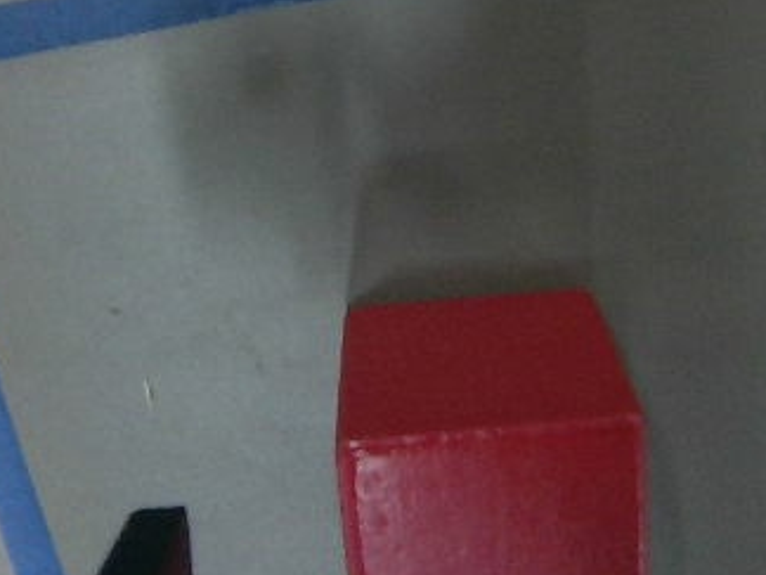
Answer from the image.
tcp to the red block along the approach axis, how far
-> 0.012m
How far do I shift left or right to line up with the red block?
-> Left by 0.003m
